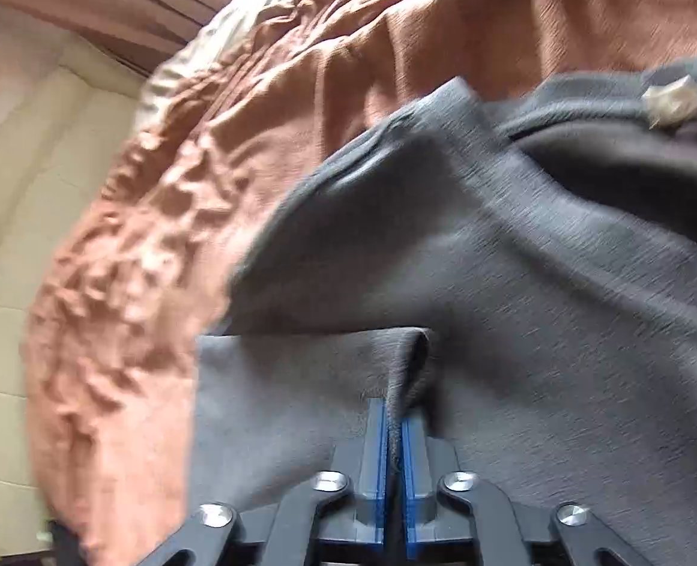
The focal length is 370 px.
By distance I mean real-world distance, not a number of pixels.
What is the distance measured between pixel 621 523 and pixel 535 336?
0.061 metres

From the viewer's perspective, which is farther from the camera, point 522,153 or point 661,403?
point 522,153

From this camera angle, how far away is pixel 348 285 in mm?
127

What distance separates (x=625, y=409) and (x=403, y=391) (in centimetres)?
6.5

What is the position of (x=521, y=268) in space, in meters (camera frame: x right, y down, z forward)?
(0.049, -0.005, 0.098)

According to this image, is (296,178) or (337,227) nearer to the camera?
(337,227)

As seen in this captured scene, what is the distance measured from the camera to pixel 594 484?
0.074m

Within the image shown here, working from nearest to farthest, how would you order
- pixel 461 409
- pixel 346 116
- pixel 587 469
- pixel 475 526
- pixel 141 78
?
pixel 475 526, pixel 587 469, pixel 461 409, pixel 346 116, pixel 141 78

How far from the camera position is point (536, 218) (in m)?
0.097

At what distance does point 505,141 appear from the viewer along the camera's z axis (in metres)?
0.107

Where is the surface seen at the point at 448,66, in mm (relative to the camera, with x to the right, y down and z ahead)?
(49, -114, 166)

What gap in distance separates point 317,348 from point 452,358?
0.158ft

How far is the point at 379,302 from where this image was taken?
0.394 feet

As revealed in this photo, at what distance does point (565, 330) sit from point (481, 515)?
0.057 m

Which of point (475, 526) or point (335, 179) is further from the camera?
point (335, 179)

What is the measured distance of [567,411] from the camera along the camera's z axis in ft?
0.279

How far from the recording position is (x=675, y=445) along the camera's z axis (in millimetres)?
61

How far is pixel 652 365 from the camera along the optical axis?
0.071 metres

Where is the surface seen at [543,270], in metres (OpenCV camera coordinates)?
(0.054, -0.004, 0.094)

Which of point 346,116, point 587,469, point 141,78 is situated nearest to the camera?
point 587,469

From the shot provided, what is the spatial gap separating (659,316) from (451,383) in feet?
0.216

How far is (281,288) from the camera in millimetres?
138

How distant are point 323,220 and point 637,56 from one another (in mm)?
151
